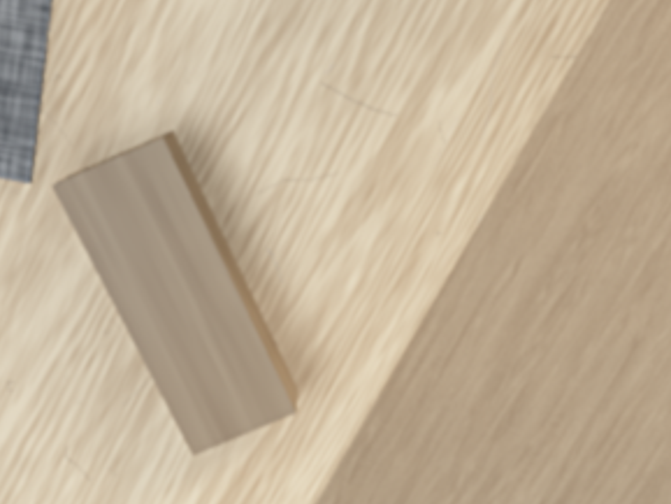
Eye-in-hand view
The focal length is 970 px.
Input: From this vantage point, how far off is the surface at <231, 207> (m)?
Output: 0.255
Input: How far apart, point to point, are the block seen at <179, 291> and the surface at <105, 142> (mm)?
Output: 43
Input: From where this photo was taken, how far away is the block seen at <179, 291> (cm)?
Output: 24.4
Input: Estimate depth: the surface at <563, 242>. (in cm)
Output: 120.1
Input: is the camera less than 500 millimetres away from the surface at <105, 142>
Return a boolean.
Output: true
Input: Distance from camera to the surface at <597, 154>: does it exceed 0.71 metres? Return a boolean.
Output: true
